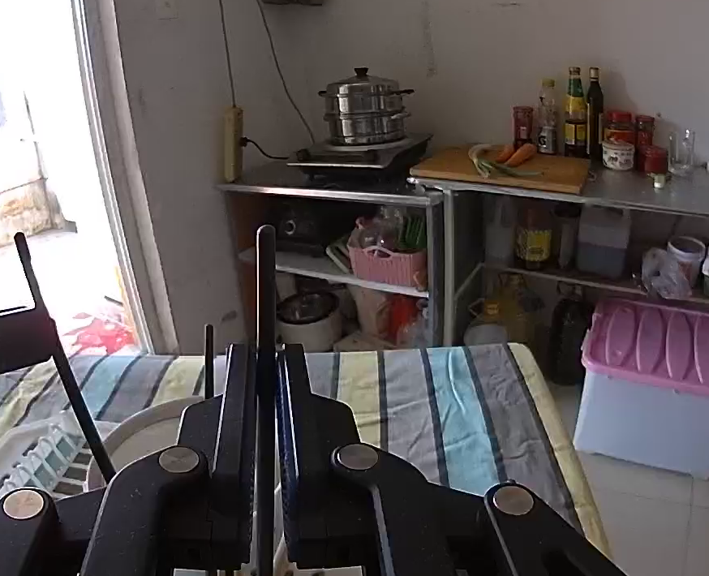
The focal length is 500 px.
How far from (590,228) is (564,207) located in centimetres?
11.5

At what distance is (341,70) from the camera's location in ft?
5.502

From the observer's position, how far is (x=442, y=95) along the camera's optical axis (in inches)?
61.03

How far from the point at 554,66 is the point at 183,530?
1576 mm

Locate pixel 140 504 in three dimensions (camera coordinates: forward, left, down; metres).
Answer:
(0.066, 0.031, 0.034)

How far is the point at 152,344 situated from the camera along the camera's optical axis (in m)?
1.554

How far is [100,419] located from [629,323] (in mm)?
1313

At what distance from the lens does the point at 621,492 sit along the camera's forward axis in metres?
1.128

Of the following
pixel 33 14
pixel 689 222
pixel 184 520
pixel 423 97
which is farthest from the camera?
pixel 33 14

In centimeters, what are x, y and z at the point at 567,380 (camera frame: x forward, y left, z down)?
(151.9, -70.5, 31.2)

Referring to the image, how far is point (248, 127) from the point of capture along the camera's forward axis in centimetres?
158.1

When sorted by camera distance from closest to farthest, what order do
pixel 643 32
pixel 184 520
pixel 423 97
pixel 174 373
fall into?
1. pixel 184 520
2. pixel 174 373
3. pixel 643 32
4. pixel 423 97

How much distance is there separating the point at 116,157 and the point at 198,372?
39.60 inches

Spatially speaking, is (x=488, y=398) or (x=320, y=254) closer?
(x=488, y=398)

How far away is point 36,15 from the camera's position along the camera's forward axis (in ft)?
7.734

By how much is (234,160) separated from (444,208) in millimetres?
699

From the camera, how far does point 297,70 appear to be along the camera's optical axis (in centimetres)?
171.2

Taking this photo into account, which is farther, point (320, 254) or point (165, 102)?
point (320, 254)

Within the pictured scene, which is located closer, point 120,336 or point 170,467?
point 170,467

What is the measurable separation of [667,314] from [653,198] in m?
0.445

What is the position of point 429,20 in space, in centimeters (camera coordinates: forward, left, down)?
(146.0, -27.8, -85.6)

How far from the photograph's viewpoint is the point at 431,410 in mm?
498

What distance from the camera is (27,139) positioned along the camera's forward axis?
2.521 m
